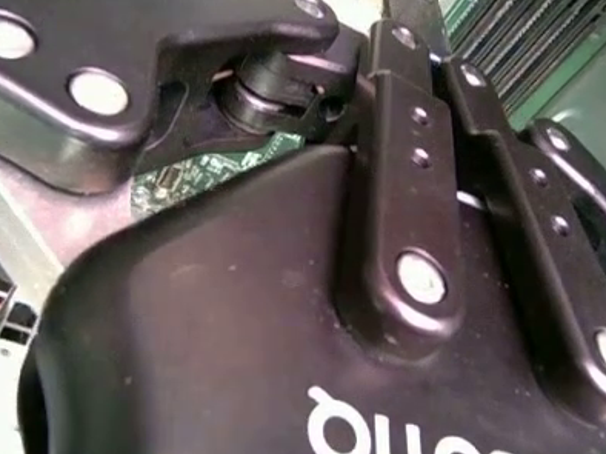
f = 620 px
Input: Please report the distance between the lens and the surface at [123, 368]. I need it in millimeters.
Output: 52 millimeters or so.
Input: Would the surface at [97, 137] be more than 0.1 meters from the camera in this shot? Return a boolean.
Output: False
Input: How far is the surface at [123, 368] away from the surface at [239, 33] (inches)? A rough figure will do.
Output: Looks like 2 inches.
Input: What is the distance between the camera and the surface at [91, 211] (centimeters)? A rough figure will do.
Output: 7 centimeters.
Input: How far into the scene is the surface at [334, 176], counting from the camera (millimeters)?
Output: Close to 80 millimeters.
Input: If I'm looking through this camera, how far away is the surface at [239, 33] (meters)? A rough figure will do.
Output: 0.09 meters from the camera.
